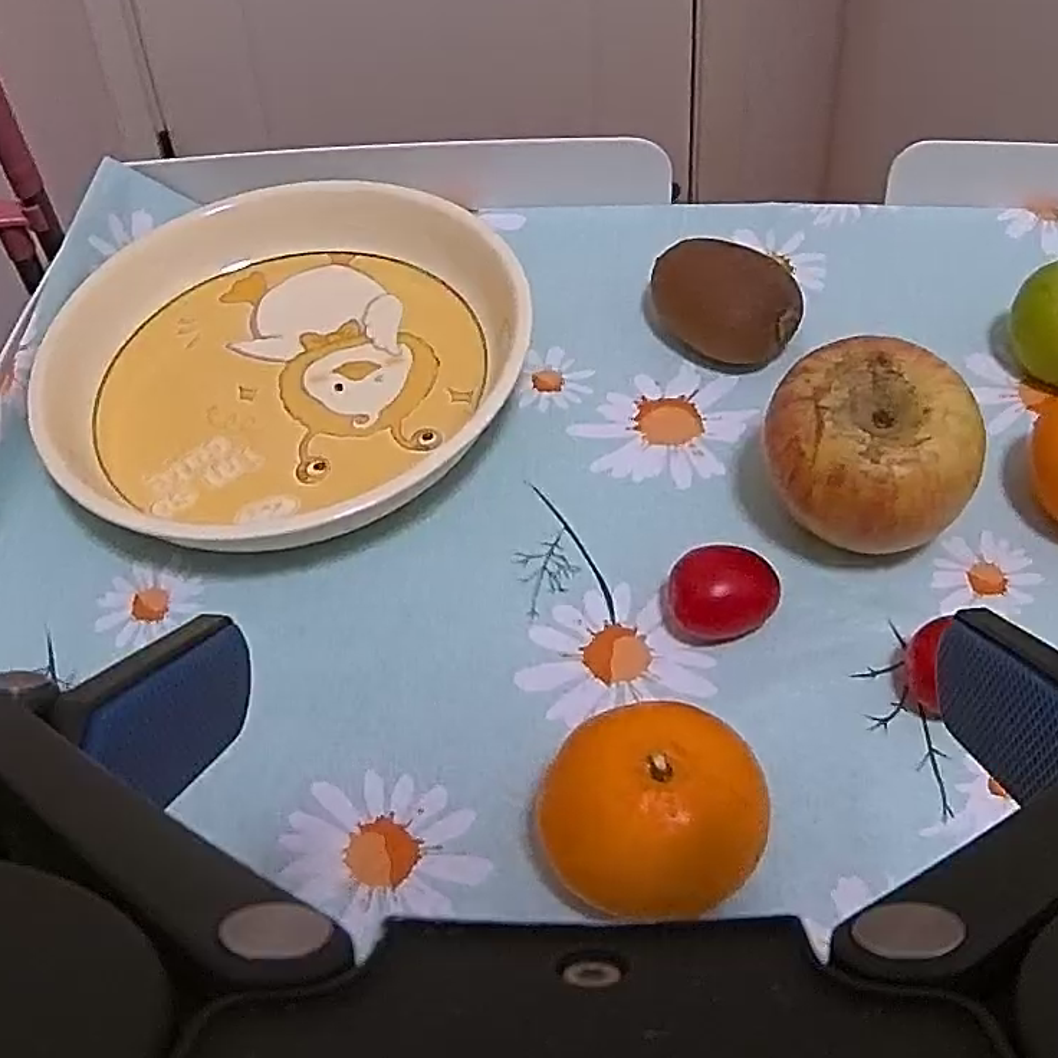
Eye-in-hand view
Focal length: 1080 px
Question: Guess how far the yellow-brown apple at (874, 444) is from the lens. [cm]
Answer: approx. 32.3 cm

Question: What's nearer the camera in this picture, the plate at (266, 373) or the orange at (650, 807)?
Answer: the orange

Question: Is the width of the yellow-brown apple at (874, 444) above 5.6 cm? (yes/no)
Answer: yes

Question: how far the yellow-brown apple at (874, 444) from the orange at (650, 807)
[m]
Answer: approx. 0.134 m

